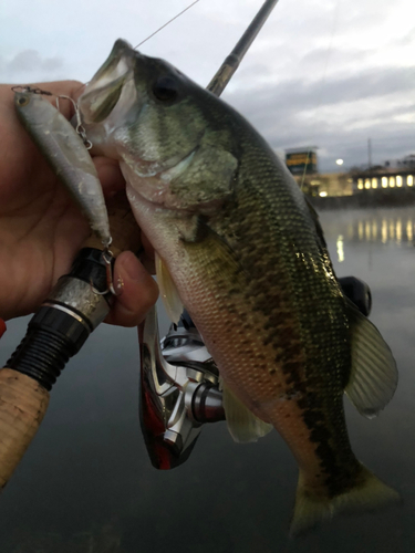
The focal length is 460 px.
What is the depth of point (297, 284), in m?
0.196
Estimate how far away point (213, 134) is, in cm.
20.1
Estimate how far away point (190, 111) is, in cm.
20.2
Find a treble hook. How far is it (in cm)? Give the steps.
Pixel: (79, 121)
Endpoints: (63, 94), (90, 148)
Size in the image = √((90 − 63)² + (148 − 94)²) = 60 px
True size ≈ 2.4 cm
Depth = focal length × true size / size in the image = 460 × 2.4 / 60 = 18.4 cm
